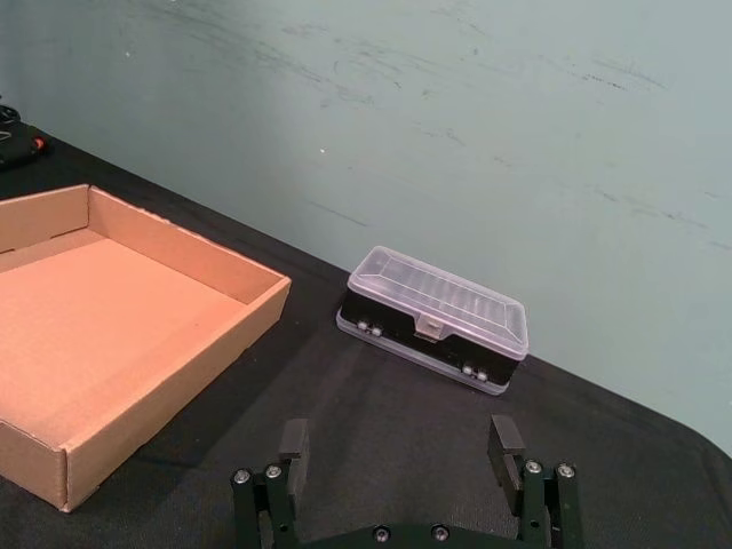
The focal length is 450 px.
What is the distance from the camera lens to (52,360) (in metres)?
0.261

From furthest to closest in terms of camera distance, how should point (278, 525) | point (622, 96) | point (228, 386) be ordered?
point (622, 96), point (228, 386), point (278, 525)

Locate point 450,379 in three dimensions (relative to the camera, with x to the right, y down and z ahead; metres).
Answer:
(0.071, 0.086, 0.375)

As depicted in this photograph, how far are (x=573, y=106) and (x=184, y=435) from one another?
0.595 m

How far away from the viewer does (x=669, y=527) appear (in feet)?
1.026

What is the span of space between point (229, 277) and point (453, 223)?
16.67 inches

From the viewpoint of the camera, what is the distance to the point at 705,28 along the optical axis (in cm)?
51.9

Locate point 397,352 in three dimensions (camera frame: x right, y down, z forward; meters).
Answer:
(0.027, 0.065, 0.379)

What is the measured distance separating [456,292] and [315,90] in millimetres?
453

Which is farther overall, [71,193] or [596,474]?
[71,193]

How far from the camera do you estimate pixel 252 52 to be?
0.714 m

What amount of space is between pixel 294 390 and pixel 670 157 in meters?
0.563

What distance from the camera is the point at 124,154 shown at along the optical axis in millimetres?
880

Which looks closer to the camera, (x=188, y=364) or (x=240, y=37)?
(x=188, y=364)

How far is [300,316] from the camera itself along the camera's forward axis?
1.265ft

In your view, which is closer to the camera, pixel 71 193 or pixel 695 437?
pixel 71 193

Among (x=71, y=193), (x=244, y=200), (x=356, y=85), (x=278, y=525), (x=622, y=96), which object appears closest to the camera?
(x=278, y=525)

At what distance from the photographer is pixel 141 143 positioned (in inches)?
33.61

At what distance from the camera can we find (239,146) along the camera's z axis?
0.782 metres

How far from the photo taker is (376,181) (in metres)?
0.720

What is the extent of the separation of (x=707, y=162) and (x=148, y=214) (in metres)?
0.646

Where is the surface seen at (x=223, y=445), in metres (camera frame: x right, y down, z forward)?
(-0.079, 0.095, 0.252)

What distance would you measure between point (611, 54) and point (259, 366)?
565 millimetres
